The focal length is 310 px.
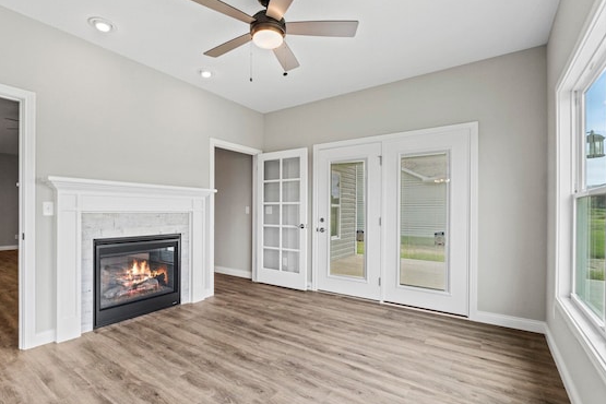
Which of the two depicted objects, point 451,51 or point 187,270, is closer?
point 451,51

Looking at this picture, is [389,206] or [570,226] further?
[389,206]

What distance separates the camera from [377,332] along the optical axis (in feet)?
9.89

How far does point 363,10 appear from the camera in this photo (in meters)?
2.62

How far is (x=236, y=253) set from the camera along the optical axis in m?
5.55

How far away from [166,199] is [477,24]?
3.55 meters

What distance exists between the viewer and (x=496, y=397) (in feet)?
6.48

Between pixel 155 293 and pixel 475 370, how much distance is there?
325 centimetres

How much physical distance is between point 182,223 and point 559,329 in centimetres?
376

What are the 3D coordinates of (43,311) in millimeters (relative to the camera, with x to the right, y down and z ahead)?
(-2271, 961, 2655)

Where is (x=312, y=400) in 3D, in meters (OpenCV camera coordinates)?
(0.06, 1.24, 1.92)

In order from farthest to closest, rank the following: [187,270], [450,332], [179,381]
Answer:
[187,270] > [450,332] > [179,381]

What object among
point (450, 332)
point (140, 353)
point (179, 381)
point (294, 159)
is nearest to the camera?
point (179, 381)

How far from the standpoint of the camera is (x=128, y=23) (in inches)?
109

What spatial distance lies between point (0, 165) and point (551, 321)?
39.3 feet

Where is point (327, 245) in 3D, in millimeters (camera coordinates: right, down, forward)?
(335, 617, 4447)

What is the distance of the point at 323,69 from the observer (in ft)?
12.0

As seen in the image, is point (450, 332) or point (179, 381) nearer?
point (179, 381)

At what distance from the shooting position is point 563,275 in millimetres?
2425

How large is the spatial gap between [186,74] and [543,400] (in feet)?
14.4

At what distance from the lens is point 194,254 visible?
3931 mm

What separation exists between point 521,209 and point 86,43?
4557mm

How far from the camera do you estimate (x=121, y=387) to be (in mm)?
2017
